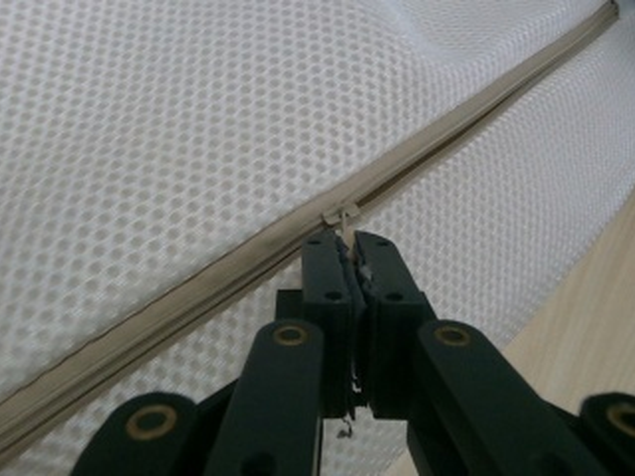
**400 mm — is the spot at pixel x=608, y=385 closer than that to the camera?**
Yes

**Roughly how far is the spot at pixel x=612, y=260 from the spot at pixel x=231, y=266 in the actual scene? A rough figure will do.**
203 mm

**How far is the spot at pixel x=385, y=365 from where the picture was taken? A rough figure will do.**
79 mm

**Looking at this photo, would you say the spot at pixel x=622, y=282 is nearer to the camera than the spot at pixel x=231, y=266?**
No

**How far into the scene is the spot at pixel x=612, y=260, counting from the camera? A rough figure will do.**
220 mm

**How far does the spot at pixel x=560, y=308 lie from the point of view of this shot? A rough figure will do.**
192 mm

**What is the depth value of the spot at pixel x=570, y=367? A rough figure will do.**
183 mm

